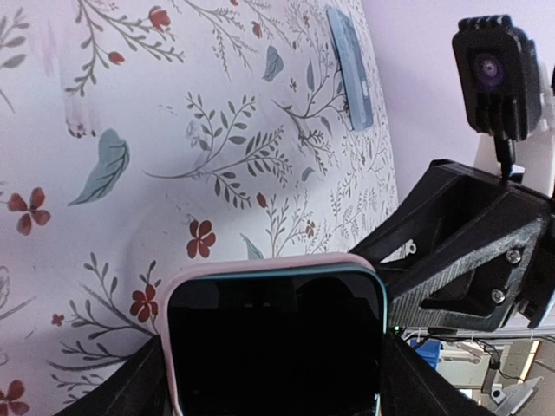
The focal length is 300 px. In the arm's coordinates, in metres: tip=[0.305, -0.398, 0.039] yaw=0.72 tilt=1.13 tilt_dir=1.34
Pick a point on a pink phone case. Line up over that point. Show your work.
Pink phone case: at (199, 270)
Spot straight below the gripper: (275, 353)
Offset right in the image ≈ -0.022 m
Offset up in the image ≈ 0.031 m
Image right, in the arm's axes = (cos(yaw), sin(yaw)) = (cos(0.72), sin(0.72)) = (0.752, 0.659)
Image up, in the arm's axes = (-sin(yaw), cos(yaw)) = (-0.659, 0.752)
Move = offset right × image right + offset up × image up = -0.022 × (0.752, 0.659) + 0.031 × (-0.659, 0.752) = (-0.037, 0.009) m
New position = tip + move = (0.305, -0.398) + (-0.037, 0.009) = (0.268, -0.389) m
Length of the move = √((-0.037)² + 0.009²) = 0.038 m
Already lined up (within 0.02 m)? 0.038 ≥ 0.02, so no
